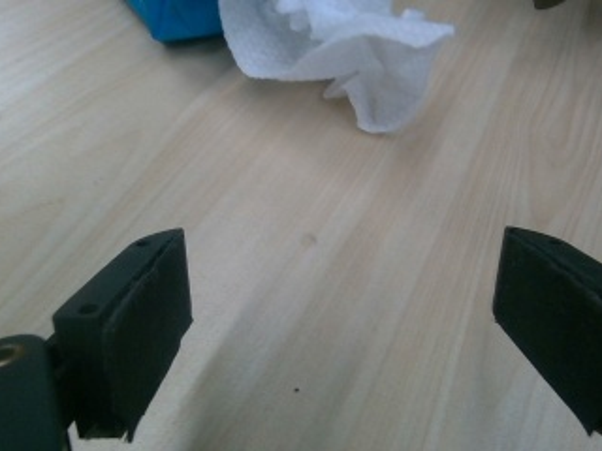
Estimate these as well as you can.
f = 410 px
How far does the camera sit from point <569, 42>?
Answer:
I'd say 251 millimeters.
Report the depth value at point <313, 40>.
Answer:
The camera is 170 millimeters from point <313, 40>.
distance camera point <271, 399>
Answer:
It's roughly 126 millimeters from the lens.
